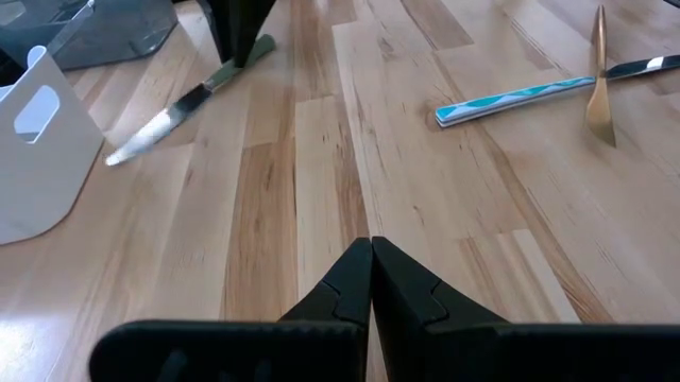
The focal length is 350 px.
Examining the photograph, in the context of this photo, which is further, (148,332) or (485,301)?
(485,301)

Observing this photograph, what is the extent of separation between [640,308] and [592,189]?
0.228ft

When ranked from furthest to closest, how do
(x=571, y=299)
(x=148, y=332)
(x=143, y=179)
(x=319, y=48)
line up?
(x=319, y=48)
(x=143, y=179)
(x=571, y=299)
(x=148, y=332)

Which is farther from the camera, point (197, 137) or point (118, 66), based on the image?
point (118, 66)

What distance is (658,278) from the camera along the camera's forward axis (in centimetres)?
15.7

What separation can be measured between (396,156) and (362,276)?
0.17 meters

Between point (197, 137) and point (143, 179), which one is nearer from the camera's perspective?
point (143, 179)

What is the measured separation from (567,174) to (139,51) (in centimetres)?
45.7

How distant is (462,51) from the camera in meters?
0.31

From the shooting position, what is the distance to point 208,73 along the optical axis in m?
0.36

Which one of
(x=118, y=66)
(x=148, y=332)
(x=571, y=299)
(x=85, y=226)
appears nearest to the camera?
(x=148, y=332)

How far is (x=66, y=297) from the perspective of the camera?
0.664ft

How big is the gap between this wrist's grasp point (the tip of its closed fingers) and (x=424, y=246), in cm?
8.6

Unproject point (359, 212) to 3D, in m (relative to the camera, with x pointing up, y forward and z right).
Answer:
(-0.011, 0.210, 0.010)

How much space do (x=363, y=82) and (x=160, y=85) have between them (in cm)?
21.9

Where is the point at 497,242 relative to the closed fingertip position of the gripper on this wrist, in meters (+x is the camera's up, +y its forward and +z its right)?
(-0.006, 0.072, 0.072)

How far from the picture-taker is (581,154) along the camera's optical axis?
212 mm

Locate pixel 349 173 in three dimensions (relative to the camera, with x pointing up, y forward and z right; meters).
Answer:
(0.014, 0.233, 0.004)

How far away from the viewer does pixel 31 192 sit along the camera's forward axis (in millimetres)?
226

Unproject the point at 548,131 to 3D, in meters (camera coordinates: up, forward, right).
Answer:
(0.043, 0.229, 0.138)

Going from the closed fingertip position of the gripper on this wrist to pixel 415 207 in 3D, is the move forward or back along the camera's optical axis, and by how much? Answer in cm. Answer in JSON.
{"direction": "forward", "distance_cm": 9.6}

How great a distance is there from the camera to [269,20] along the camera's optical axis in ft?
1.40

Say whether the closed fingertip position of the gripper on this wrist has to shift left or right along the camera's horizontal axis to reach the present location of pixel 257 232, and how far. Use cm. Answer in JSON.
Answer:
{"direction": "left", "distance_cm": 6.2}

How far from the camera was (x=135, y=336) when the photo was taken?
0.111 ft

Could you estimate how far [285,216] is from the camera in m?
0.22

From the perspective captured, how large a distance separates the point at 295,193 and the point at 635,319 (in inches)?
7.33

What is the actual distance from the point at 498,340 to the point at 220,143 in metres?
0.27
